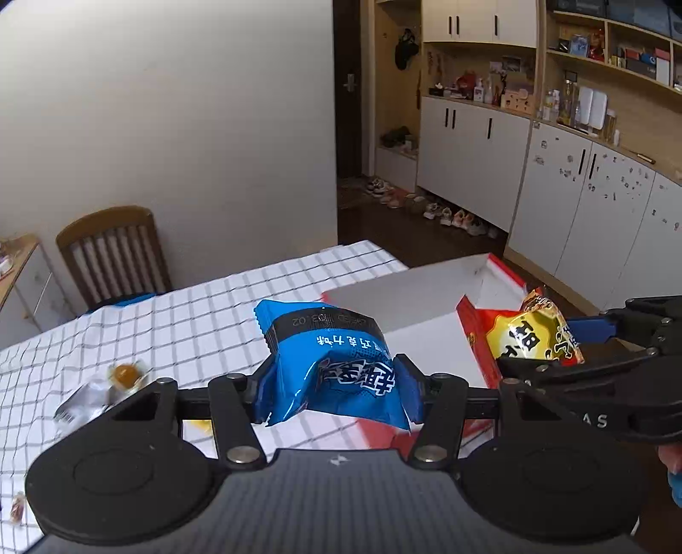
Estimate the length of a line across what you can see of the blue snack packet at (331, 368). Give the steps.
True size ~ 4.8 cm
Edge pixels: (330, 413), (333, 306)
Size in pixels = sqrt((333 - 330)**2 + (413 - 306)**2) = 107 px
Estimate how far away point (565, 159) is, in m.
1.344
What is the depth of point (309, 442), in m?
0.341
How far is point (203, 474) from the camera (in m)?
0.050
